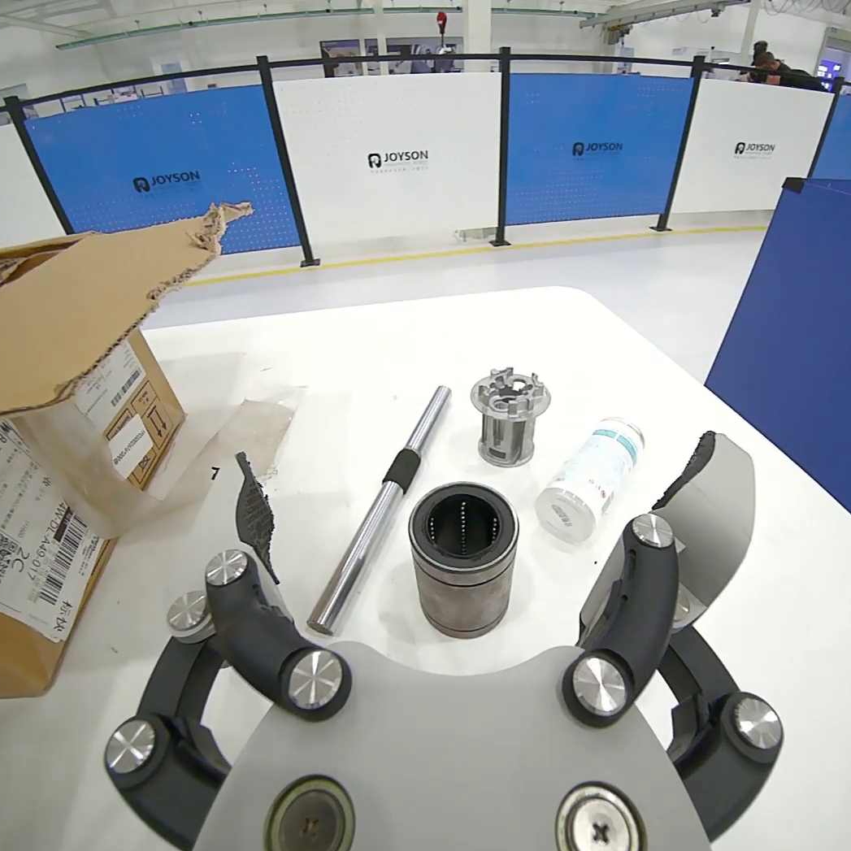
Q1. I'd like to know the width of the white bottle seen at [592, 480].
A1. 37 millimetres

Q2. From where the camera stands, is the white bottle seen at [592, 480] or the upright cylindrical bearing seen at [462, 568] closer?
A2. The upright cylindrical bearing

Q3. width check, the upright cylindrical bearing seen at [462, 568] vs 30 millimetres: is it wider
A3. Yes

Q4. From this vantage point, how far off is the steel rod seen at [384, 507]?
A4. 257 millimetres

